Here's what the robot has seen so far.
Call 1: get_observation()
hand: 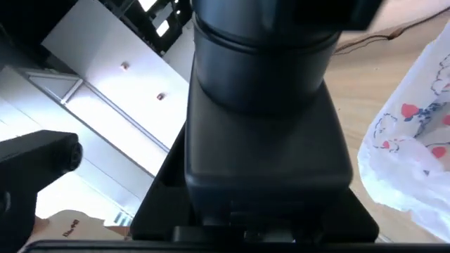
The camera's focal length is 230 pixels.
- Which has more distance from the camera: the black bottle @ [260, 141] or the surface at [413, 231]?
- The surface at [413, 231].
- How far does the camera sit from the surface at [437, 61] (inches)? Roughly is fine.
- 12 in.
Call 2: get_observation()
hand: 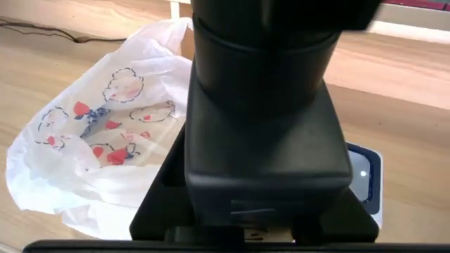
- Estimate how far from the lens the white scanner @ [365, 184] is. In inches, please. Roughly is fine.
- 10 in.
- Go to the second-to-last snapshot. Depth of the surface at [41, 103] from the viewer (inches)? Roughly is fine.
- 102 in.
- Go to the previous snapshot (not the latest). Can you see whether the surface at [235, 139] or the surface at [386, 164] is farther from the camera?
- The surface at [386, 164].
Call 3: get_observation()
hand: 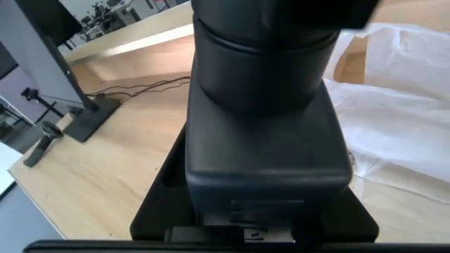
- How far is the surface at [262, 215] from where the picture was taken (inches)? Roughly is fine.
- 3 in.
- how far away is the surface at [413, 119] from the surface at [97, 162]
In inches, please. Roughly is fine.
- 25 in.
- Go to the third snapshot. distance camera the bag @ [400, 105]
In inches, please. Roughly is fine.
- 11 in.
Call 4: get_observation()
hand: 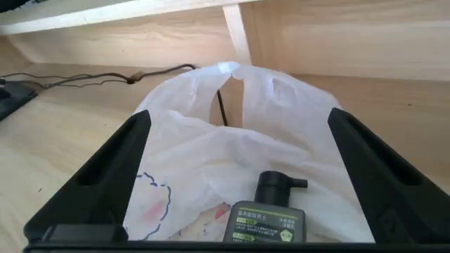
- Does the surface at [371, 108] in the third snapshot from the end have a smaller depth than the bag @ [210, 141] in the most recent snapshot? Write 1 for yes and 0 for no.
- 0
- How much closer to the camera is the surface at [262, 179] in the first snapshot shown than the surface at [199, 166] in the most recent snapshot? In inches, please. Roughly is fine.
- 7 in.
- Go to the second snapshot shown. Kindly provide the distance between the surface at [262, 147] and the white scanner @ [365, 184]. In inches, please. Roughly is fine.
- 10 in.
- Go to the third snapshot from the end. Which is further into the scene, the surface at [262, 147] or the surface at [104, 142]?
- The surface at [104, 142].
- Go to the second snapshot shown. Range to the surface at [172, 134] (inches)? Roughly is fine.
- 15 in.
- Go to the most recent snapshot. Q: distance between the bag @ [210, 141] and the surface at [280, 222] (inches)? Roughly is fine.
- 4 in.
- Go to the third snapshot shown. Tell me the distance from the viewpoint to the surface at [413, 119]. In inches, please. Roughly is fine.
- 10 in.
